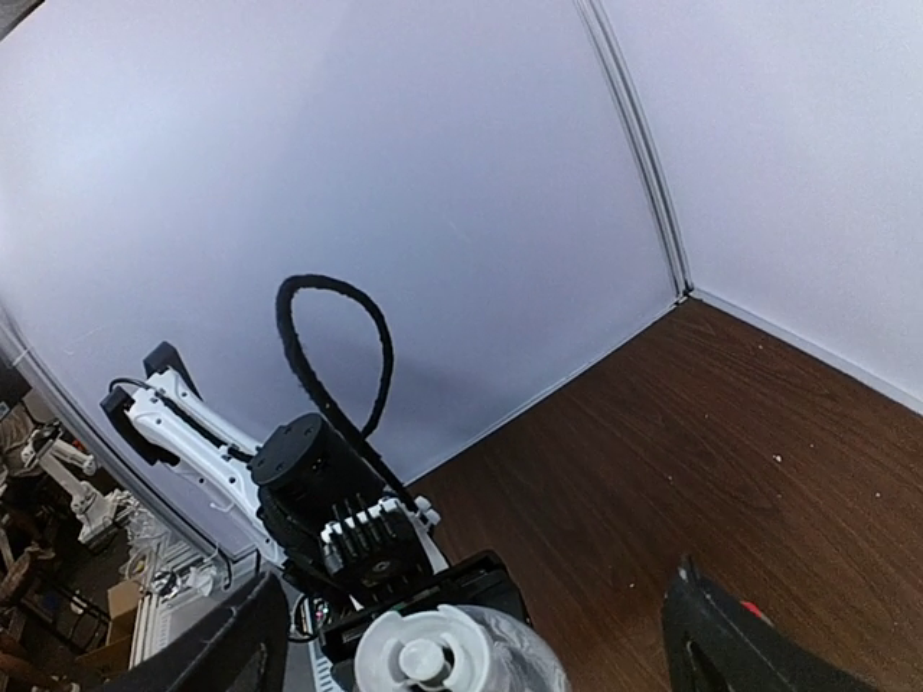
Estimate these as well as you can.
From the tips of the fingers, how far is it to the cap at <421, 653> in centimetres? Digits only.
1.9
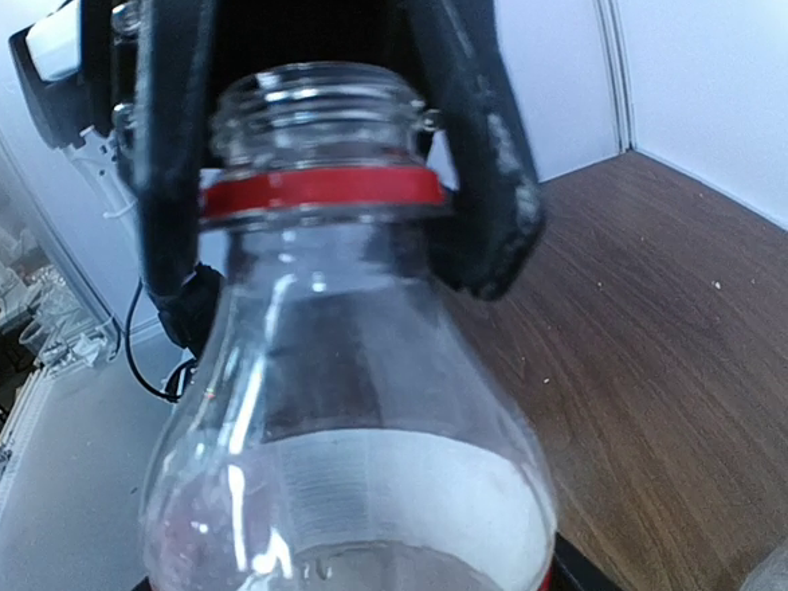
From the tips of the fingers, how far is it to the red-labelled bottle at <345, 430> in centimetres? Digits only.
4.8
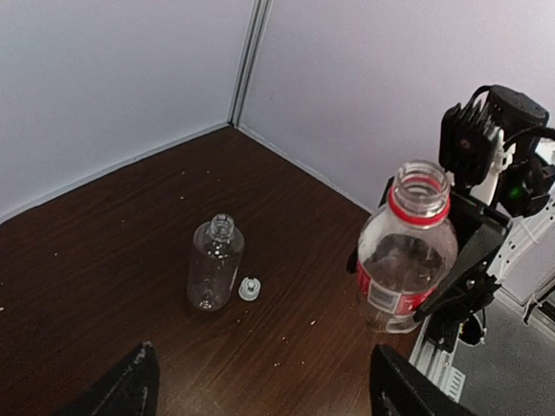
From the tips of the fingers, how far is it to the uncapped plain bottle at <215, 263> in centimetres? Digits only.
31.3
